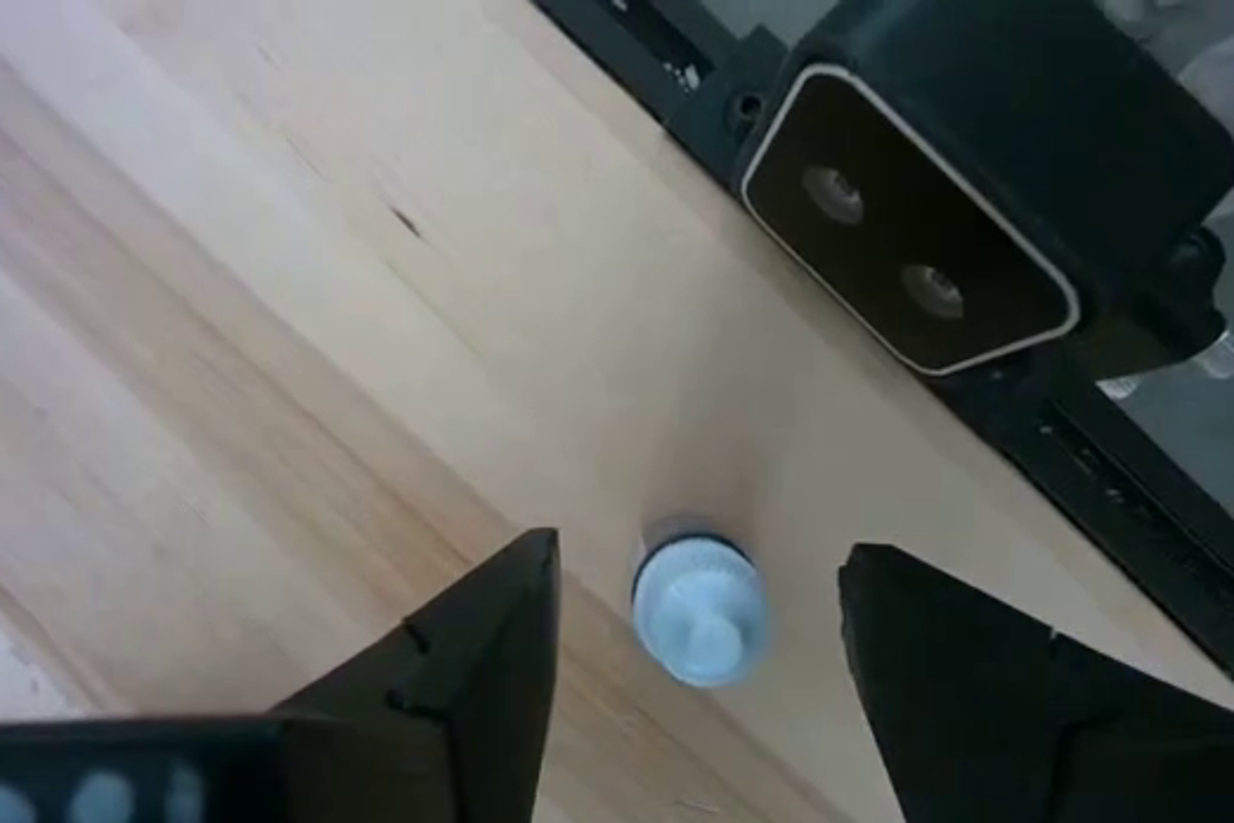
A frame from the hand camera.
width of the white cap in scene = 19 mm
